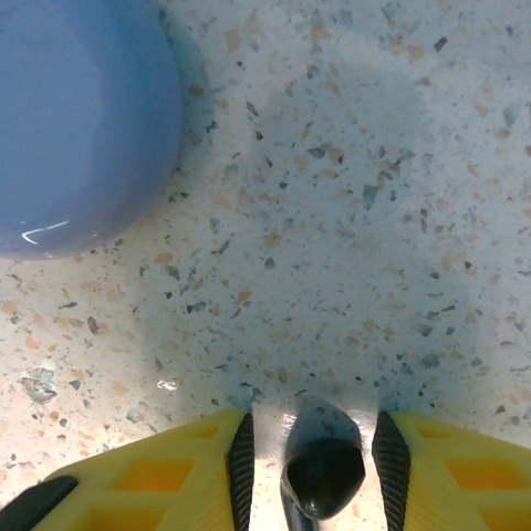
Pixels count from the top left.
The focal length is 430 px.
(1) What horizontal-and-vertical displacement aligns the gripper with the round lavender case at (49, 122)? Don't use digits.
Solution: Left by four centimetres, up by six centimetres.
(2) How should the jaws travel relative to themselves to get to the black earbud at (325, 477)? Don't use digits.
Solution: Right by zero centimetres, down by zero centimetres, back by one centimetre.
